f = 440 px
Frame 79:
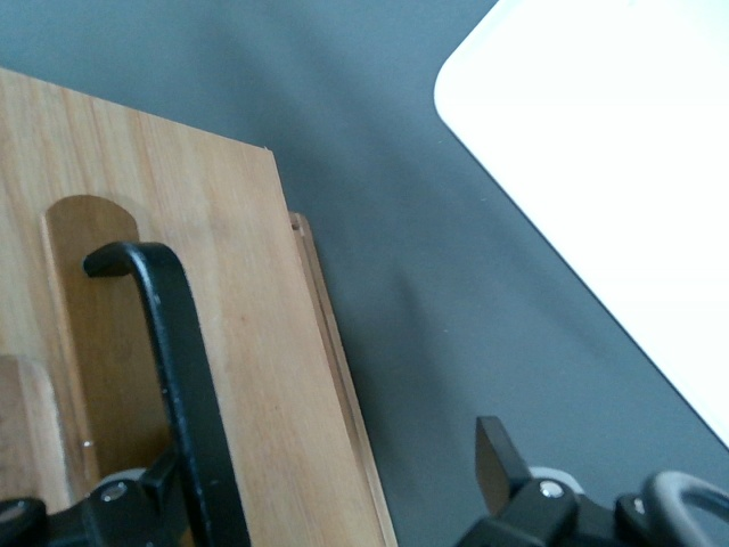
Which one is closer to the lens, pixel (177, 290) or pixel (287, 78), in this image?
pixel (177, 290)
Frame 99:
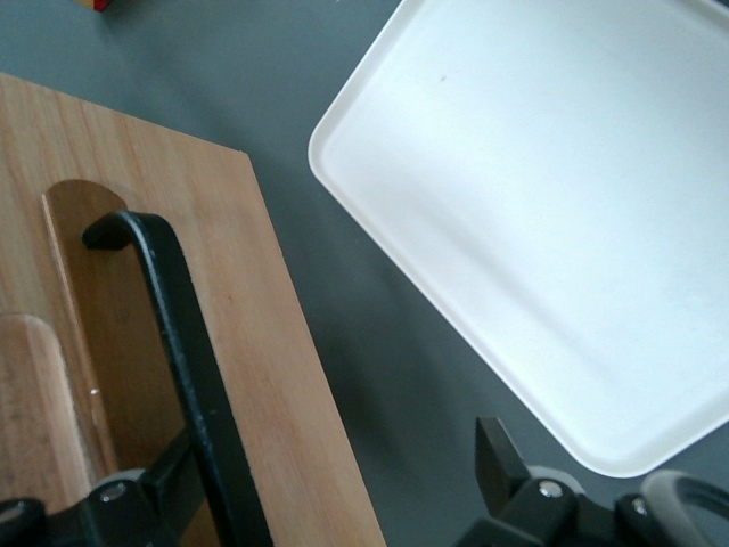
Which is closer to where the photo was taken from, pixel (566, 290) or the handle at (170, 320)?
the handle at (170, 320)
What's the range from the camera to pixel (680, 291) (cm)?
29.2 cm
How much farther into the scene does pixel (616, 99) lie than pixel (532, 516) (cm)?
21.8 cm
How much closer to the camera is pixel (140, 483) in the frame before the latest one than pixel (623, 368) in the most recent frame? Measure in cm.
20.5 cm
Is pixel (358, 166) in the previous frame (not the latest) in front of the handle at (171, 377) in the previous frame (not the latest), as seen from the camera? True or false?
false
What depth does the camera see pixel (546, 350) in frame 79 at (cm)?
33.3 cm
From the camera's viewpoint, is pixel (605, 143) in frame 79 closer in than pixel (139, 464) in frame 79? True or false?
false
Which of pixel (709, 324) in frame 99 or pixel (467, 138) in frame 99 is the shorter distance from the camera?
pixel (709, 324) in frame 99
